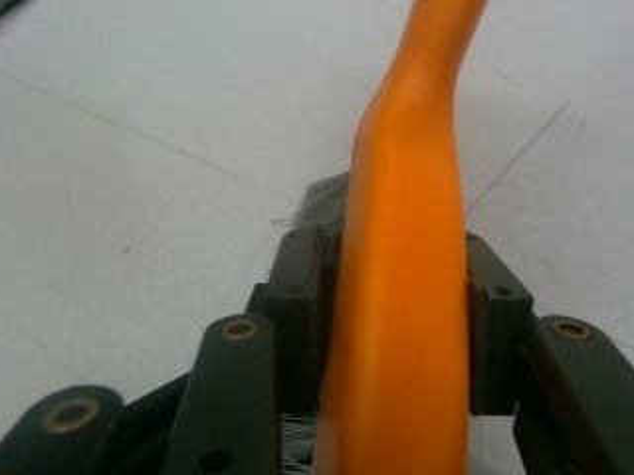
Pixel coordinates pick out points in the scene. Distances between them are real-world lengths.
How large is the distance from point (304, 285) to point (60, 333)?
127mm

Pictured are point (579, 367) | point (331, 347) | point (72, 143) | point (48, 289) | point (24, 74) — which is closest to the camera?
point (579, 367)

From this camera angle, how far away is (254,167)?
0.577 ft

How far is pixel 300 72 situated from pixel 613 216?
5.42 inches

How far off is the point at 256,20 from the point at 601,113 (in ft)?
0.54

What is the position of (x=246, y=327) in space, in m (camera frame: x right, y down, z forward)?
(-0.012, 0.015, 0.073)

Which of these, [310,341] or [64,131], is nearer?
[310,341]

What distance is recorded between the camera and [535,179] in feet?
0.47

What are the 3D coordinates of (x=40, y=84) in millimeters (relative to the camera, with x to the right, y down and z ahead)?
(-149, -83, 239)

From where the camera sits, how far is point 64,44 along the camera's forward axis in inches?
9.87

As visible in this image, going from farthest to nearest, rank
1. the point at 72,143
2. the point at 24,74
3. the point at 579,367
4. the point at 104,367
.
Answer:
the point at 24,74 → the point at 72,143 → the point at 104,367 → the point at 579,367

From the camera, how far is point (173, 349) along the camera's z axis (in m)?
0.15

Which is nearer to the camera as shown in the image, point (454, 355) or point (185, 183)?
point (454, 355)

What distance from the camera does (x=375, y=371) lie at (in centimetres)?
7.1

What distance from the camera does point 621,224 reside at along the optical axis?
0.13m

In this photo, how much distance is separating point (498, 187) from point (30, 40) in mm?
277

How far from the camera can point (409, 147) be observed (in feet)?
0.31

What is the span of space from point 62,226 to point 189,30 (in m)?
0.12

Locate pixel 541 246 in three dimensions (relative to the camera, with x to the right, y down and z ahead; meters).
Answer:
(0.072, 0.003, 0.133)

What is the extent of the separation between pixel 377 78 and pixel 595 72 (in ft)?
0.28

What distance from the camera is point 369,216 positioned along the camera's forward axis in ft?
0.29

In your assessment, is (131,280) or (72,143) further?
(72,143)

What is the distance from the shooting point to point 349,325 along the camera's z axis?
0.08 m
